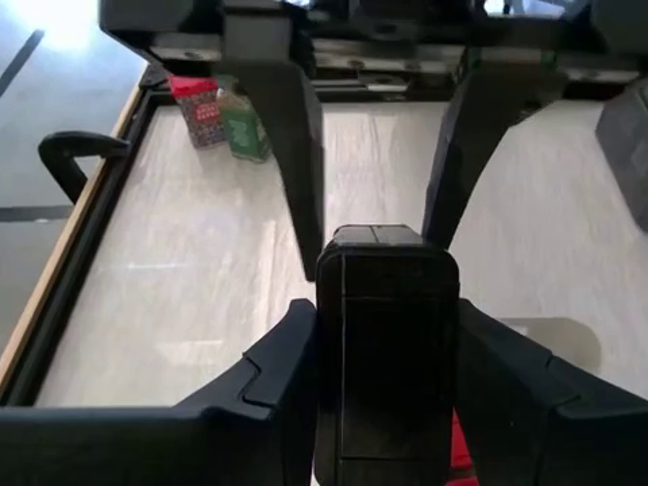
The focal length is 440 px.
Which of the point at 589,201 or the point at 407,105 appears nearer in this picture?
the point at 589,201

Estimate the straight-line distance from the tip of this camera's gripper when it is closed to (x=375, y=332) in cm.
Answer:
1.8

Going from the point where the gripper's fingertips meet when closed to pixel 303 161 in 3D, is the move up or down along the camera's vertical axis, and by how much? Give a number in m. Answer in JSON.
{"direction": "up", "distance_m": 0.047}

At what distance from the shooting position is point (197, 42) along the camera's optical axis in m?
0.148

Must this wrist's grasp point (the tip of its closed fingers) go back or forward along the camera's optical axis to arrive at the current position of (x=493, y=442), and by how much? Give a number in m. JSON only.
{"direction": "back", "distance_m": 0.035}

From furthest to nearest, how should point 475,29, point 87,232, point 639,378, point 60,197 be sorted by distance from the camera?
point 60,197, point 87,232, point 639,378, point 475,29

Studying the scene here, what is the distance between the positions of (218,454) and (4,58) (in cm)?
302.7

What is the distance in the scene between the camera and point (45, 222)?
1.638 meters

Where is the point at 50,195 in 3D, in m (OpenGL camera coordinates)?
(-1.059, 0.186, -1.724)

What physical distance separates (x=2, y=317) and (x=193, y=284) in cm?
135.1

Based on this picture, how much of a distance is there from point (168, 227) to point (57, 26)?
2785 millimetres

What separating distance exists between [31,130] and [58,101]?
0.702ft

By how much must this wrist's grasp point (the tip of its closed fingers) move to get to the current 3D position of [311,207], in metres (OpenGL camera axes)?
(-0.018, 0.032, -0.040)

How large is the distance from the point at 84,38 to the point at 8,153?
93.9cm

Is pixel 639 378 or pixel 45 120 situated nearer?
pixel 639 378

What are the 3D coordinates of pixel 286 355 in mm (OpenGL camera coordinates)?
(-6, -19, -74)

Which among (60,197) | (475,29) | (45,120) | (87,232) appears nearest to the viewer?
(475,29)

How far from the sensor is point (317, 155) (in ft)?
0.490

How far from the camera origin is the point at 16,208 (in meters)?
1.688

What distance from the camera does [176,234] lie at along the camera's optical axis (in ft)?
1.485

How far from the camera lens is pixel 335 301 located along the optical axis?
0.302 feet

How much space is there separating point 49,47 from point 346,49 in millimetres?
2883

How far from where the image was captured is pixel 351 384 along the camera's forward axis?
0.301 ft

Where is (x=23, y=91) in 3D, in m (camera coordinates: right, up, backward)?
(-1.457, 0.738, -2.164)

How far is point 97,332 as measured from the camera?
1.282 feet

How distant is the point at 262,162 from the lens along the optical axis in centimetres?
50.9
